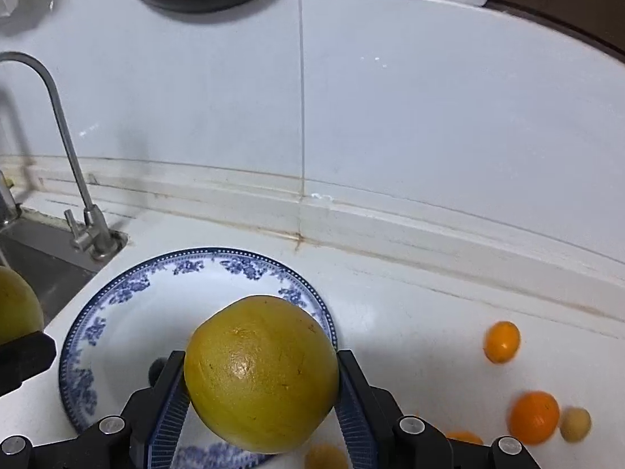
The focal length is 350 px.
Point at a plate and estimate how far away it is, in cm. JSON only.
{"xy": [144, 315], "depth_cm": 29.1}
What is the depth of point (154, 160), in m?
0.402
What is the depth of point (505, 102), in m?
0.206
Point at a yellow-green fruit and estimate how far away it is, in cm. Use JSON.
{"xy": [260, 364], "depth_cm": 9.1}
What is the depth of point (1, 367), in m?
0.102
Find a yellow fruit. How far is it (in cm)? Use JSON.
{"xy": [326, 461], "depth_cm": 17.9}
